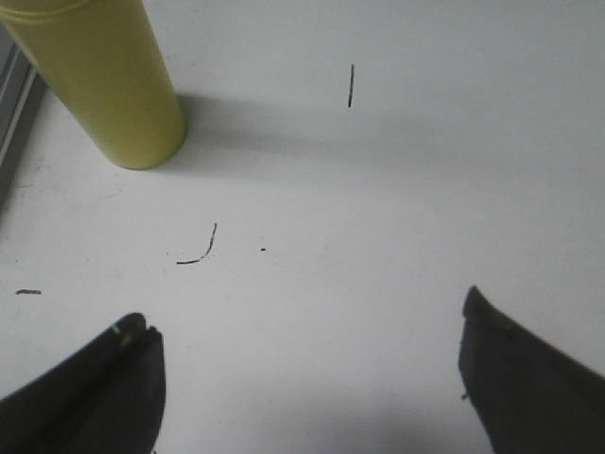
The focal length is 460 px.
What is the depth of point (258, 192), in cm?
32.5
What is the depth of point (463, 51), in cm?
37.7
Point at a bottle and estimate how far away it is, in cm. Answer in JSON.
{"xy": [109, 79], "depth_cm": 23.8}
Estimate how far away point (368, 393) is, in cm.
28.0
